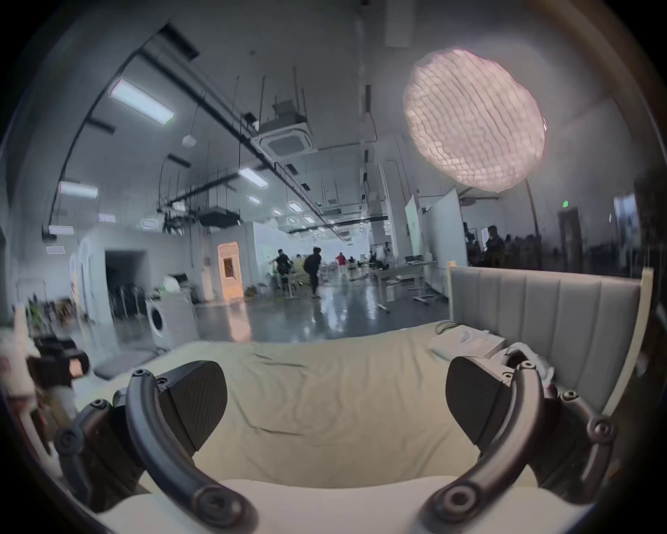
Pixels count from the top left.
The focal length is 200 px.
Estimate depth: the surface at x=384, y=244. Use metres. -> approximately 7.32 m
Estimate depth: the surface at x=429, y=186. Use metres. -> approximately 6.17 m
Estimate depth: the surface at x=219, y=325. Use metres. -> approximately 3.52 m
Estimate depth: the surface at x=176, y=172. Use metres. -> approximately 4.52 m
